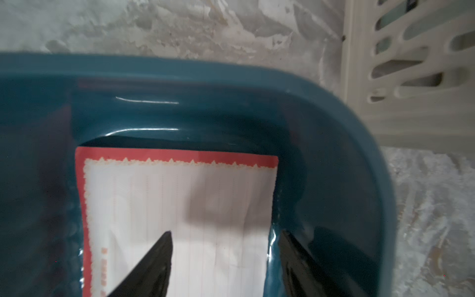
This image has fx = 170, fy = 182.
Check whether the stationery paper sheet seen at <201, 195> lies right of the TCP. no
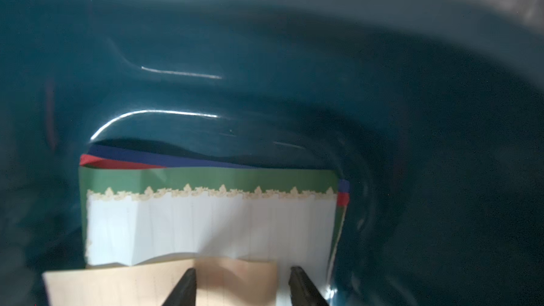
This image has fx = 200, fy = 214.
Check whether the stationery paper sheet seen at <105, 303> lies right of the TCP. no
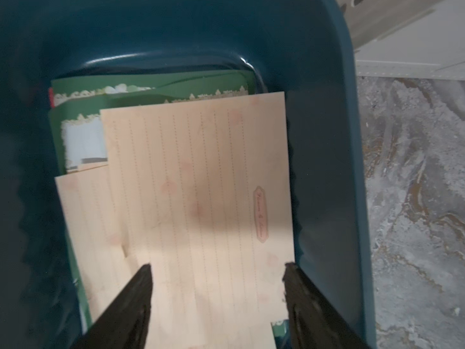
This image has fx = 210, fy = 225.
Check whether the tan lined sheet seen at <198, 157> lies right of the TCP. no
